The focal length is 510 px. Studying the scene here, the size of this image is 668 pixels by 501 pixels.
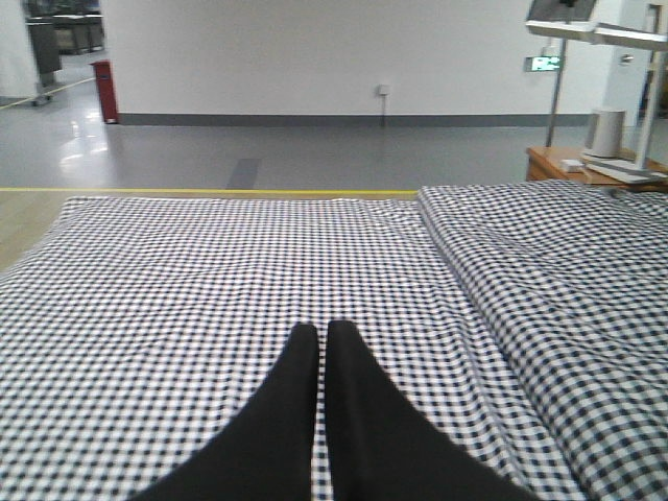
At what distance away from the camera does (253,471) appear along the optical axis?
6.3 centimetres

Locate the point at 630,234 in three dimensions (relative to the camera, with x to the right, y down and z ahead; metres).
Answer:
(0.654, 0.013, 1.100)

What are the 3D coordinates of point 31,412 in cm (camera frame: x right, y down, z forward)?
(-40.2, 25.6, 72.0)

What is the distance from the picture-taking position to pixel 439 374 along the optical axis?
79.9 centimetres

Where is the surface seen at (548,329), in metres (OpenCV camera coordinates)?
(0.345, 0.154, 0.790)

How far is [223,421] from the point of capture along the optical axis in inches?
27.39

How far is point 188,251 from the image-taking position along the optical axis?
121.1 centimetres

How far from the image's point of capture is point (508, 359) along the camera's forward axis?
81.8cm

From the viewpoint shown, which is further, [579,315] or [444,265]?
[444,265]

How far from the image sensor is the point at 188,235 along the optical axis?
1302mm

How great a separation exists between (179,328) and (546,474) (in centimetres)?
60.3

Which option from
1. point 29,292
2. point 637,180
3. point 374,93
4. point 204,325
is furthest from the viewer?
point 374,93

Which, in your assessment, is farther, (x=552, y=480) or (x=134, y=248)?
(x=134, y=248)

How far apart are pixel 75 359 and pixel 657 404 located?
820 millimetres

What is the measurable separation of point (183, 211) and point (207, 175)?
2.206 metres

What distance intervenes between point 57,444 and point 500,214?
3.379 feet

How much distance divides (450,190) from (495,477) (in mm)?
1420

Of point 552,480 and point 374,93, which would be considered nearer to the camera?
point 552,480

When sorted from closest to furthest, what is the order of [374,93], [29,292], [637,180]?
[29,292]
[637,180]
[374,93]

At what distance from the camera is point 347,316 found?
950mm

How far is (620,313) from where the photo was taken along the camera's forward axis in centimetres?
82.4

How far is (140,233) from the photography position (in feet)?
4.289

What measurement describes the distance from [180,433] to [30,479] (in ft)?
0.578
